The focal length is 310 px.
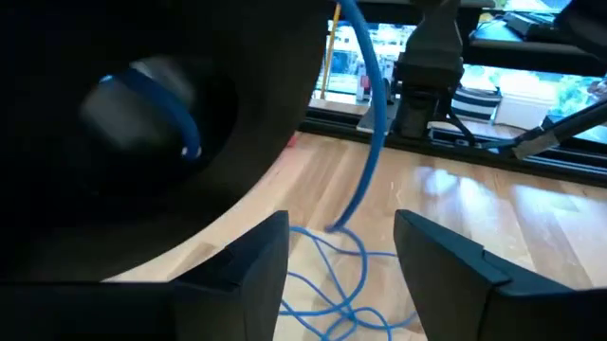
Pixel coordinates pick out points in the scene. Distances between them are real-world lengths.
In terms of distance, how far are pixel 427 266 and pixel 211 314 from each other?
0.055 meters

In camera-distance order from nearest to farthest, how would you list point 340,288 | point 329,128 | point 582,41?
point 582,41
point 340,288
point 329,128

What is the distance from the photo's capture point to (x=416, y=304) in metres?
0.087

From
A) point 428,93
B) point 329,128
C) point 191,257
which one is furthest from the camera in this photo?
point 329,128

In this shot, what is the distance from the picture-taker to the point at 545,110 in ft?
8.534

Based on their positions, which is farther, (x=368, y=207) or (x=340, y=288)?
(x=368, y=207)

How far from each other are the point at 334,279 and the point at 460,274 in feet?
0.695

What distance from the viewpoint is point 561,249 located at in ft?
1.008

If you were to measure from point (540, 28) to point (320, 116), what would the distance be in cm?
57.7

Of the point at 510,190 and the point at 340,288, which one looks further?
the point at 510,190

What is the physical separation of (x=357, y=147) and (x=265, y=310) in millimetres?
425

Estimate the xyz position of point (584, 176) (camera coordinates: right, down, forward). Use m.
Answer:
(0.380, 0.004, 0.415)

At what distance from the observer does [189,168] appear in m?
0.060

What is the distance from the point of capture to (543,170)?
428 mm

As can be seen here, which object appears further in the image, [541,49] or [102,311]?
[541,49]

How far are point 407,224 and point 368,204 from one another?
10.76 inches

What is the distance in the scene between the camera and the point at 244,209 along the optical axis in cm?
34.1

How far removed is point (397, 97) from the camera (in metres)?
0.589

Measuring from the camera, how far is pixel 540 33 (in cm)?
70.0

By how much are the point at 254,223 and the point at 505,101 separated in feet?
10.035

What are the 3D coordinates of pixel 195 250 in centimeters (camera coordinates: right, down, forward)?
(-10.3, 7.2, 28.6)

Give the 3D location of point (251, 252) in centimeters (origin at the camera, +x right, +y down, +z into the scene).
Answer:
(-1.3, 1.9, 7.2)

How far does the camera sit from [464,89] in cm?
278.9
